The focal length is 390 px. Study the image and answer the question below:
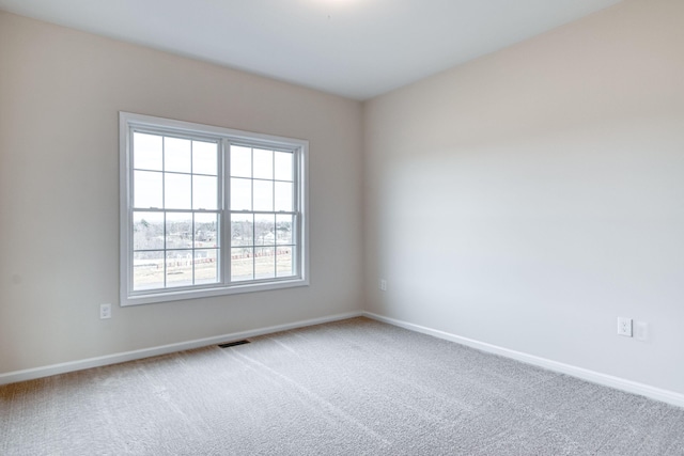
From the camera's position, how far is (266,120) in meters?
4.14

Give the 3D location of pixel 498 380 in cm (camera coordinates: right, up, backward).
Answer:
(117, -114, -288)

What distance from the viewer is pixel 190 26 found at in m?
3.04

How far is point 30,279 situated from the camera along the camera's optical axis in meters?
2.94

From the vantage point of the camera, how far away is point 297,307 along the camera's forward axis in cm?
438

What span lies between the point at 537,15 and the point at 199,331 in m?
3.92

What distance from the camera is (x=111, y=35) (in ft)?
10.5

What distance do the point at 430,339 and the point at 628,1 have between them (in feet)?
10.5

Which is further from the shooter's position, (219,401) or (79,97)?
(79,97)

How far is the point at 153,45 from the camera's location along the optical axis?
3.38 metres

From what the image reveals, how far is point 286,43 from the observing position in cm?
332

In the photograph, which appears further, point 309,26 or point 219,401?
point 309,26

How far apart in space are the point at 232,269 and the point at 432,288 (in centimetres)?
211

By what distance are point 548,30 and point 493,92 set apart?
0.62 m

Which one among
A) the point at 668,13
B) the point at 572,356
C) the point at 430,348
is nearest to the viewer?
the point at 668,13

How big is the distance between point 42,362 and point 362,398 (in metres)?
2.48

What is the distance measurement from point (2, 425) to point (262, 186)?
2.78 m

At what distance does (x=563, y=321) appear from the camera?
3.05m

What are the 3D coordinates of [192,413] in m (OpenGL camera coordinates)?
(-0.93, -1.15, -2.40)

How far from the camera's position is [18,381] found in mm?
2871

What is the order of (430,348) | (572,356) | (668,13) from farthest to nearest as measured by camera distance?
(430,348) → (572,356) → (668,13)

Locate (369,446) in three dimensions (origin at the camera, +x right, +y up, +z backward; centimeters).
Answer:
(14, -116, -204)

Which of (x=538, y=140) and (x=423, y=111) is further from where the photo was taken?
(x=423, y=111)
